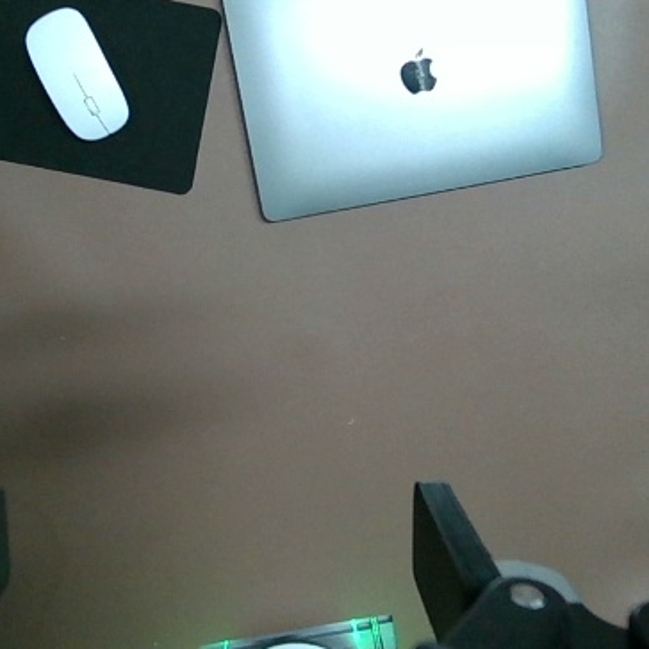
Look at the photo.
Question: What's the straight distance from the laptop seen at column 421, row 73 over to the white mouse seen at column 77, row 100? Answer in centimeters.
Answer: About 29.4 cm

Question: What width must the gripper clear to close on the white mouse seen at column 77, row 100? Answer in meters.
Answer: About 0.055 m

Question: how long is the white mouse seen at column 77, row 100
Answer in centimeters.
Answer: About 11.1 cm

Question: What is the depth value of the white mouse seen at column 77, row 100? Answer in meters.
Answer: About 0.580 m

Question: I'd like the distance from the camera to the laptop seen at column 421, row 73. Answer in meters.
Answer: About 0.593 m

